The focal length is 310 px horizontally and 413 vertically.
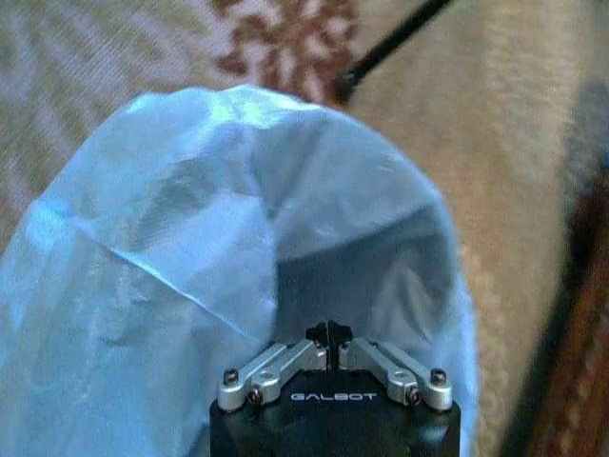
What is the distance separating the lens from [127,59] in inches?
13.60

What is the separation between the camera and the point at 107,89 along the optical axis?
1.114ft

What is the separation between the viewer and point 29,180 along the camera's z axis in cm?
31.8

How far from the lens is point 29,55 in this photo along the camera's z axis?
31.3cm

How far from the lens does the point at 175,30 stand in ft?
1.19

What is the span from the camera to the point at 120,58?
1.125 ft

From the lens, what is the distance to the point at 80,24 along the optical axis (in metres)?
0.33
